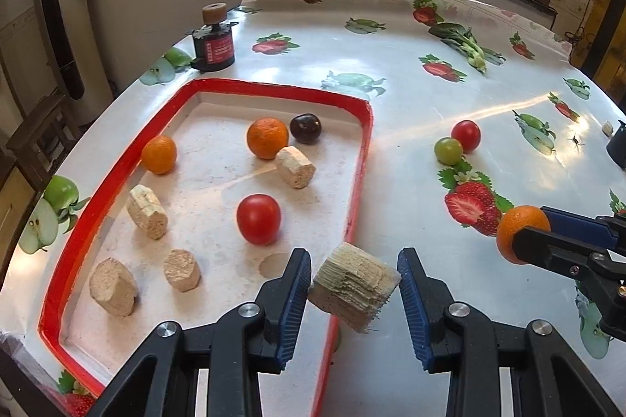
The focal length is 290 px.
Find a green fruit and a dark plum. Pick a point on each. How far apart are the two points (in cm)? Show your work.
Green fruit: pixel (448, 150), depth ~ 25.4 cm
Dark plum: pixel (306, 128), depth ~ 24.7 cm
Gap in the image plane ~ 13.2 cm
Depth gap = 25.4 - 24.7 = 0.7 cm
Total distance = sqrt(gap in the image plane**2 + depth gap**2) = sqrt(13.2**2 + 0.7**2) = 13.2 cm
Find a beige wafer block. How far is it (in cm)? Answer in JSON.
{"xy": [351, 286], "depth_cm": 10.3}
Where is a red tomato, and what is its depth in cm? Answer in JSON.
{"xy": [465, 135], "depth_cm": 26.7}
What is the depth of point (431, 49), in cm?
46.7
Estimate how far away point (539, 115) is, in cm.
37.6
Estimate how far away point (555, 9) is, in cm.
98.7
